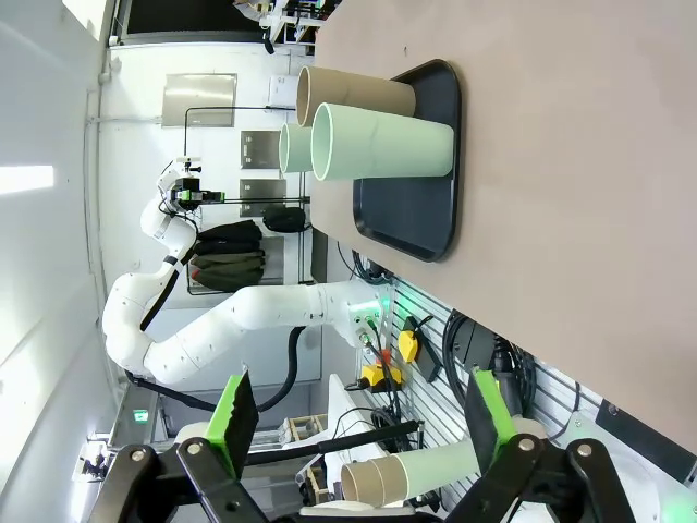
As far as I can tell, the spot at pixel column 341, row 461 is one hundred seventeen centimetres from the camera.
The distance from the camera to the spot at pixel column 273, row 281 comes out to four hundred fifty-three centimetres.
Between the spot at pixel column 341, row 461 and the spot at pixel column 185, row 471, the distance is one hundred twenty-one centimetres.
